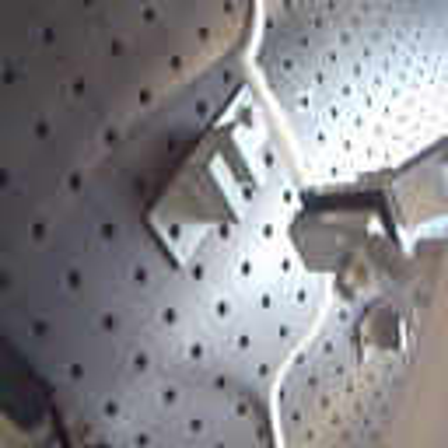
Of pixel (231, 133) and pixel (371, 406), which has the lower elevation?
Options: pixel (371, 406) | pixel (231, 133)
pixel (371, 406)
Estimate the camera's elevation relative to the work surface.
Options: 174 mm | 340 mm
174 mm
